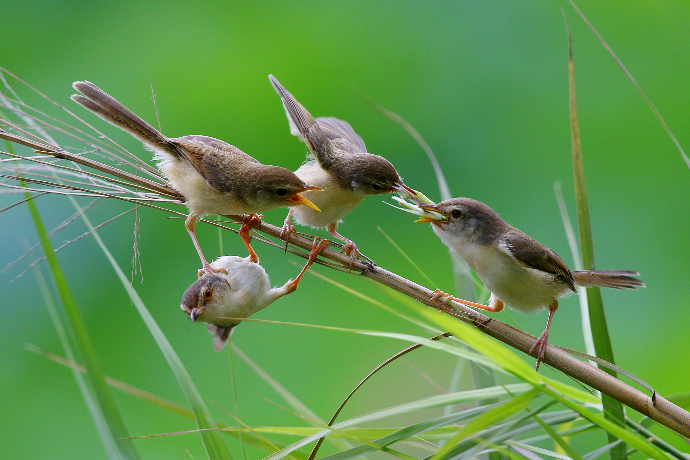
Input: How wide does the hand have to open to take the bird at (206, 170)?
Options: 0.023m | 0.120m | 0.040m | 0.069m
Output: 0.040m
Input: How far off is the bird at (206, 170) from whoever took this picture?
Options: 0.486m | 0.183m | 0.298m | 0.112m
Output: 0.298m
